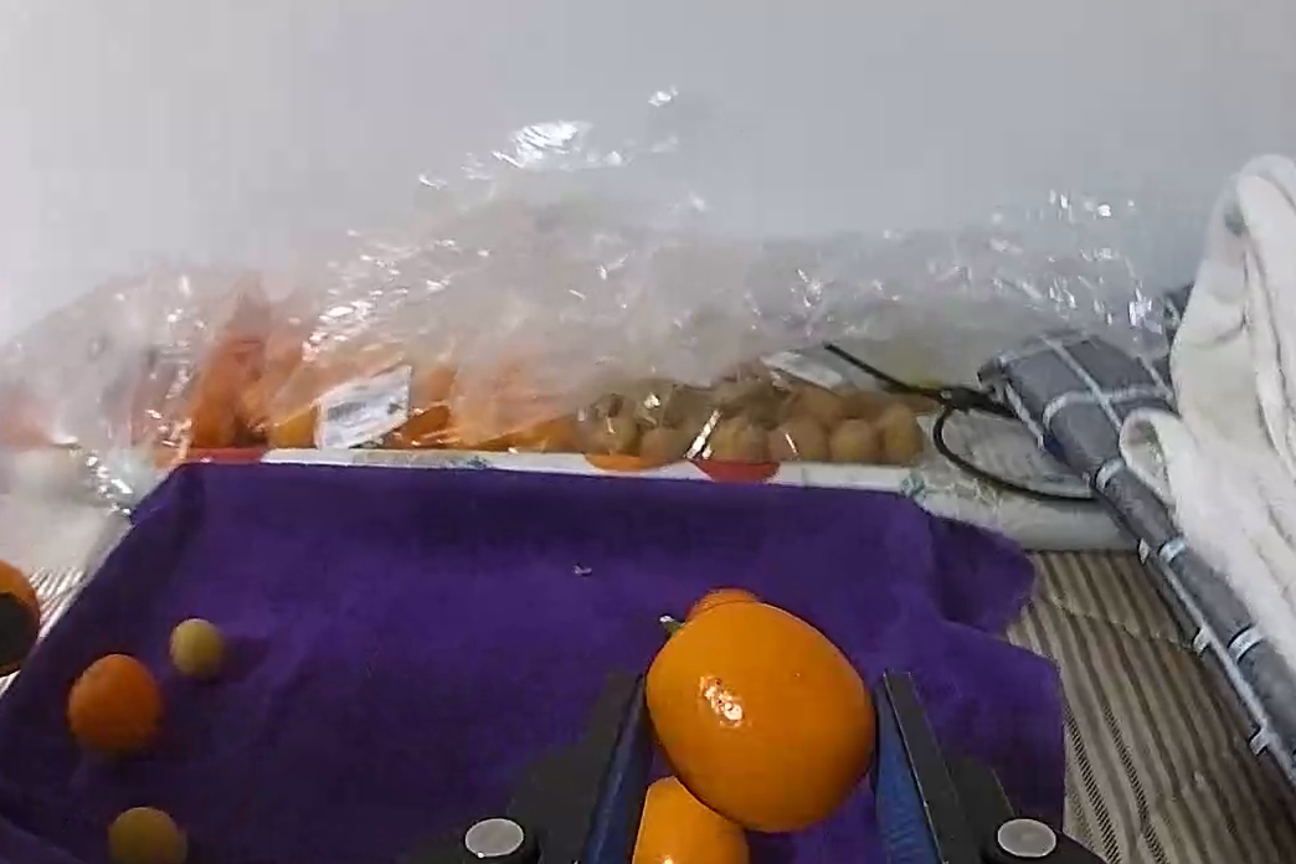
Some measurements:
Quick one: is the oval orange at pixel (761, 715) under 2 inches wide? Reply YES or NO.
YES.

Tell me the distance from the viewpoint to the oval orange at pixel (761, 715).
4.0 inches.

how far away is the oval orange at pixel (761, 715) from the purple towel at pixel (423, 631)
8.0 inches.

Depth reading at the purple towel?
10.2 inches.

